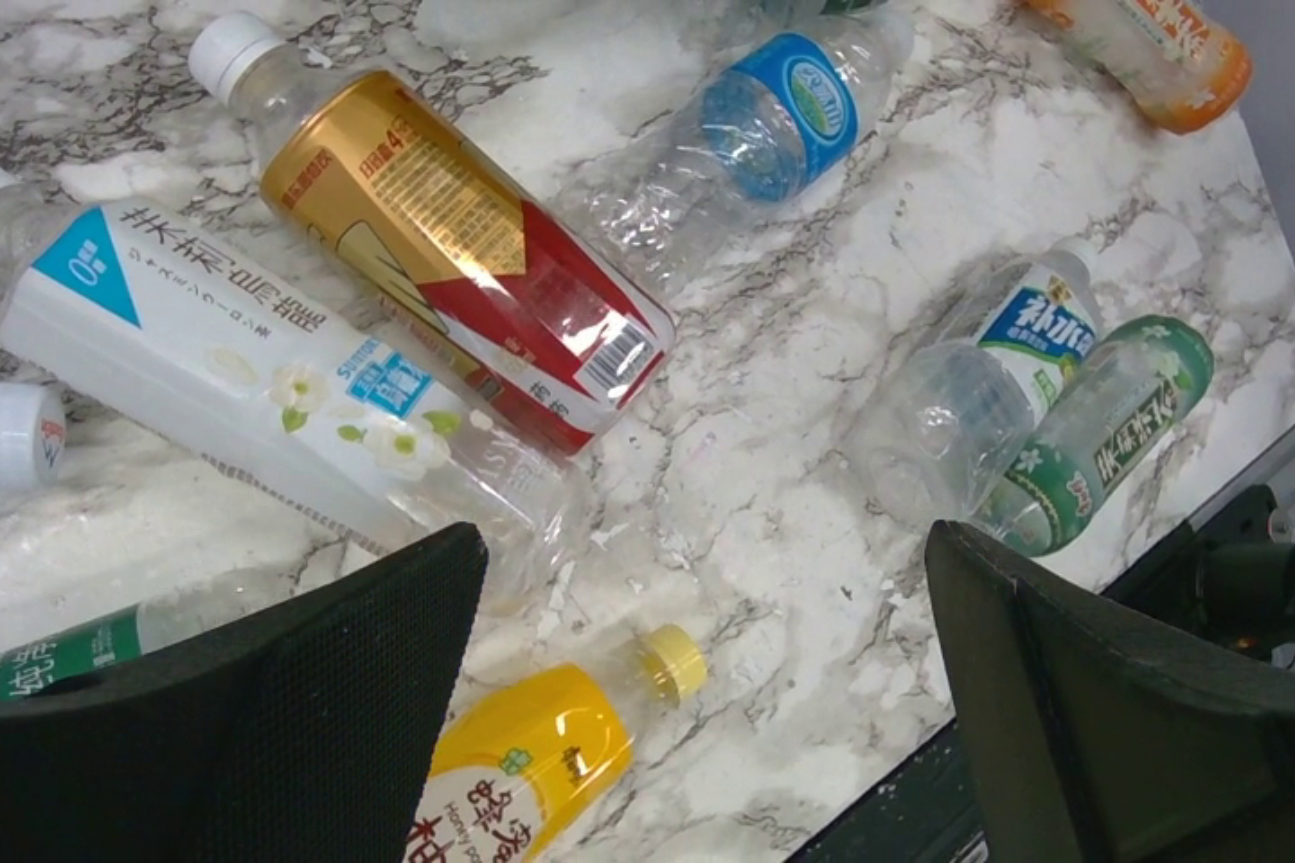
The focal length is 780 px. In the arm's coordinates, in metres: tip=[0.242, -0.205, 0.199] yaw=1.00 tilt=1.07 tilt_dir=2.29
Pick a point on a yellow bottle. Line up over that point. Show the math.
Yellow bottle: pixel (535, 754)
Going straight down, the gripper lands at: (540, 541)
Offset right in the image ~ 0.002 m
Offset up in the image ~ -0.072 m
Image right, in the arm's axes = (cos(yaw), sin(yaw)) = (cos(1.00), sin(1.00)) = (0.540, 0.841)
Image up, in the arm's axes = (-sin(yaw), cos(yaw)) = (-0.841, 0.540)
Move = offset right * image right + offset up * image up = 0.002 * (0.540, 0.841) + (-0.072) * (-0.841, 0.540) = (0.062, -0.037) m
Goal = tip + move = (0.242, -0.205) + (0.062, -0.037) = (0.304, -0.242) m
Length of the move = sqrt(0.062**2 + (-0.037)**2) = 0.072 m
Lined up before moving (within 0.02 m)? 0.072 >= 0.02, so no
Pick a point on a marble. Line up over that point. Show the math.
Marble: pixel (1011, 157)
Going straight down, the gripper lands at: (540, 541)
Offset right in the image ~ 0.301 m
Offset up in the image ~ 0.238 m
Image right, in the arm's axes = (cos(yaw), sin(yaw)) = (cos(1.00), sin(1.00)) = (0.540, 0.841)
Image up, in the arm's axes = (-sin(yaw), cos(yaw)) = (-0.841, 0.540)
Move = offset right * image right + offset up * image up = 0.301 * (0.540, 0.841) + 0.238 * (-0.841, 0.540) = (-0.038, 0.382) m
Goal = tip + move = (0.242, -0.205) + (-0.038, 0.382) = (0.204, 0.177) m
Length of the move = sqrt((-0.038)**2 + 0.382**2) = 0.384 m
Lined up before moving (within 0.02 m)? 0.384 >= 0.02, so no
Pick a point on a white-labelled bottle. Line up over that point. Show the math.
White-labelled bottle: pixel (142, 310)
Going straight down, the gripper lands at: (540, 541)
Offset right in the image ~ -0.115 m
Offset up in the image ~ 0.065 m
Image right, in the arm's axes = (cos(yaw), sin(yaw)) = (cos(1.00), sin(1.00)) = (0.540, 0.841)
Image up, in the arm's axes = (-sin(yaw), cos(yaw)) = (-0.841, 0.540)
Move = offset right * image right + offset up * image up = -0.115 * (0.540, 0.841) + 0.065 * (-0.841, 0.540) = (-0.117, -0.062) m
Goal = tip + move = (0.242, -0.205) + (-0.117, -0.062) = (0.125, -0.267) m
Length of the move = sqrt((-0.117)**2 + (-0.062)**2) = 0.132 m
Lined up before moving (within 0.02 m)? 0.132 >= 0.02, so no
